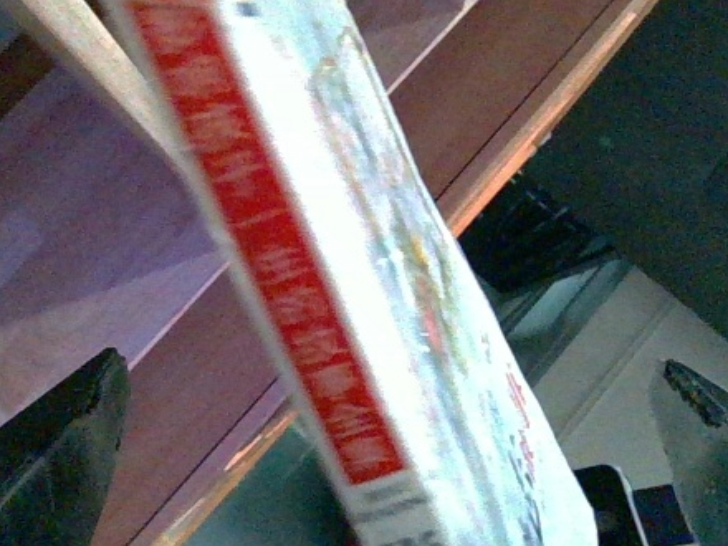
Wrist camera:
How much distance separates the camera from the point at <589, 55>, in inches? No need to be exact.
35
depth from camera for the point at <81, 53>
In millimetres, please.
255
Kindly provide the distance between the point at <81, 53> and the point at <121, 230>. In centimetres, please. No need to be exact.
43
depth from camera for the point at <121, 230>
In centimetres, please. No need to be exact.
66
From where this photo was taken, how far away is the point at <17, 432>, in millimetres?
76
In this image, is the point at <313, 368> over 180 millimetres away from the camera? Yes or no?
No
